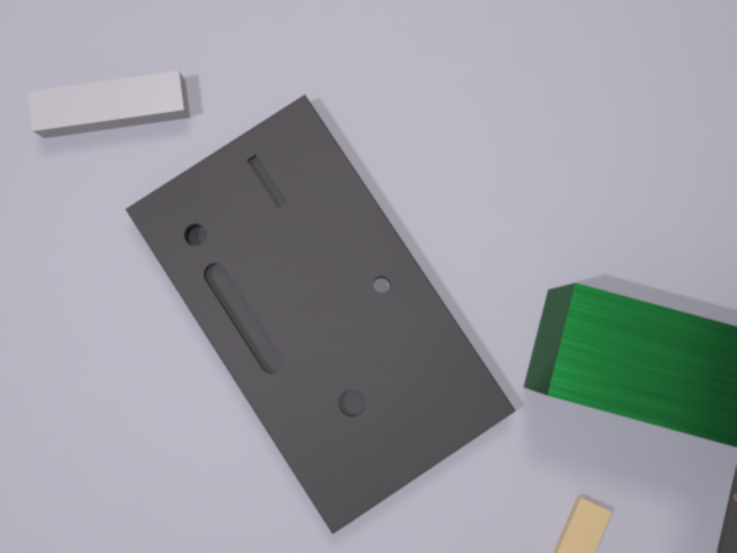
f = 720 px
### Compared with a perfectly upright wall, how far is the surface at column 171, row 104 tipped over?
89 degrees

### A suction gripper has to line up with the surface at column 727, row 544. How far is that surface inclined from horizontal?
50 degrees

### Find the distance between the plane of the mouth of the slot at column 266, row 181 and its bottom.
0.3 cm

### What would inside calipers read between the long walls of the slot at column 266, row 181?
0.4 cm

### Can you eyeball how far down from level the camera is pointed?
85 degrees

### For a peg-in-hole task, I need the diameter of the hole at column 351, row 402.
1.1 cm

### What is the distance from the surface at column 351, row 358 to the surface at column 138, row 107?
13.7 cm

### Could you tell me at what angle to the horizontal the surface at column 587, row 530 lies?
0 degrees

